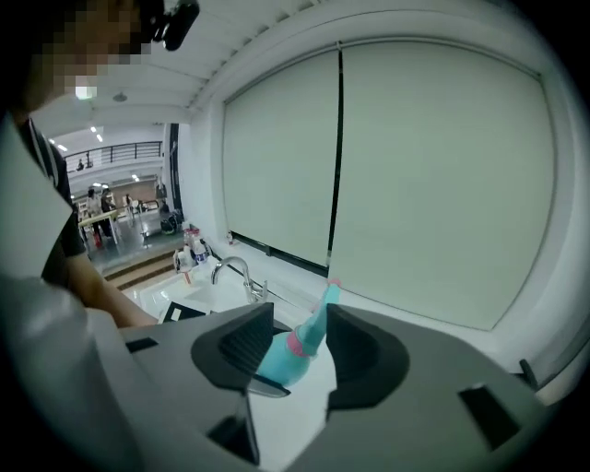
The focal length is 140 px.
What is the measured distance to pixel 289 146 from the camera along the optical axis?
1.166 m

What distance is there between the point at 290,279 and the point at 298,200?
81.6 centimetres

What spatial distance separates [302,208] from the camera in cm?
128.2

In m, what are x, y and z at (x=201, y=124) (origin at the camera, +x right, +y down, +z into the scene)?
(-1.644, -1.900, 1.718)

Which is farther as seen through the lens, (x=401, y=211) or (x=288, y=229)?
(x=288, y=229)

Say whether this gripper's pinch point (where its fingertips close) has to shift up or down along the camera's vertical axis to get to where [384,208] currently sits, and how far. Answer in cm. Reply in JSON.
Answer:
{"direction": "up", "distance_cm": 24.4}

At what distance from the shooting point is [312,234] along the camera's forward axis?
1301mm

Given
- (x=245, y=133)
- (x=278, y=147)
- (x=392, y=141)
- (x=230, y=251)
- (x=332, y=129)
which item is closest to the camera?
(x=392, y=141)

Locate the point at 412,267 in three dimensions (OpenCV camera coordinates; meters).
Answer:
(0.866, 0.242, 0.858)

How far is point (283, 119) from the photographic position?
1105 millimetres

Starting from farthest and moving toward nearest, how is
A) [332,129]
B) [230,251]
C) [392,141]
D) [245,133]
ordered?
[230,251]
[245,133]
[332,129]
[392,141]

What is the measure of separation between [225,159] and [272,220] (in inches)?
50.96

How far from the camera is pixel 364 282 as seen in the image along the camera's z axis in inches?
44.48

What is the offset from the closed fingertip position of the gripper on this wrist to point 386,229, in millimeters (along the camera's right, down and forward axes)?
(657, -102, 805)

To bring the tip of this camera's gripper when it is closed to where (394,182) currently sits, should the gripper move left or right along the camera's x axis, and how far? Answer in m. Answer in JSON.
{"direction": "right", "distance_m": 0.658}

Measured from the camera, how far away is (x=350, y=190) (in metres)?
0.986

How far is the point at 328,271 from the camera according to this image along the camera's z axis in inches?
52.20

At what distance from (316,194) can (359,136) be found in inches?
22.17

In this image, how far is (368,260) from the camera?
3.474 ft

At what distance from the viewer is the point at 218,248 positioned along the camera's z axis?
220.5 centimetres

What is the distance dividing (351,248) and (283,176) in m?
0.927

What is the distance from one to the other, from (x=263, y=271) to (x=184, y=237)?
2.204 metres

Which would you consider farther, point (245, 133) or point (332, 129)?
point (245, 133)

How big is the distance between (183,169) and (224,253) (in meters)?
2.515

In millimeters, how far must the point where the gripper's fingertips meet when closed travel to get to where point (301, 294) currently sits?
1280

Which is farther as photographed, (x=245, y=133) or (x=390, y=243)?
(x=245, y=133)

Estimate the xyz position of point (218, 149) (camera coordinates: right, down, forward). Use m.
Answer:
(-1.223, -1.325, 1.771)
